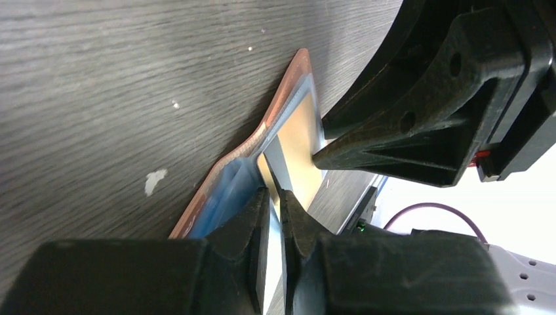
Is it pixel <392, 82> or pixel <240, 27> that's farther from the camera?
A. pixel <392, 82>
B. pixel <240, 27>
A

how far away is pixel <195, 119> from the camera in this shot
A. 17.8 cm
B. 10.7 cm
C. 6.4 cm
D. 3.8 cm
B

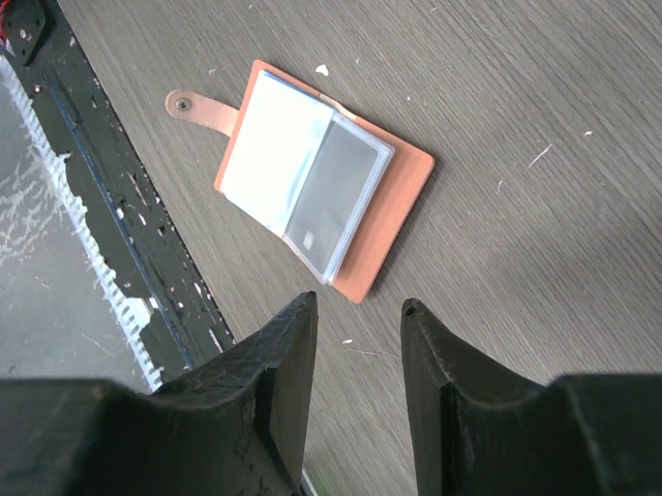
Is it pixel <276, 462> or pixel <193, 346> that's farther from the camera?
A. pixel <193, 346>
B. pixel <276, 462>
A

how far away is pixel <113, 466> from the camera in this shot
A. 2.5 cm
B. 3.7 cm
B

